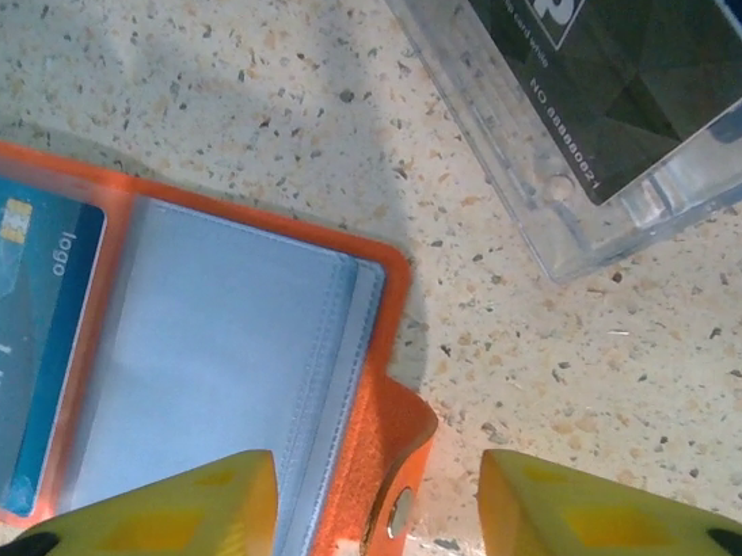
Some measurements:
If the blue credit card near x=16, y=247 were in the middle of the frame, which direction, right or left, would the camera turn to put the black VIP card near x=626, y=52 there instead? -> right
Assuming grippers parked at each side edge of the image and the closer one picks things up, will the right gripper pick up the black VIP card near x=626, y=52? -> yes
Would the blue credit card near x=16, y=247 survive a crop that discards everything to the right of the gripper? -> yes
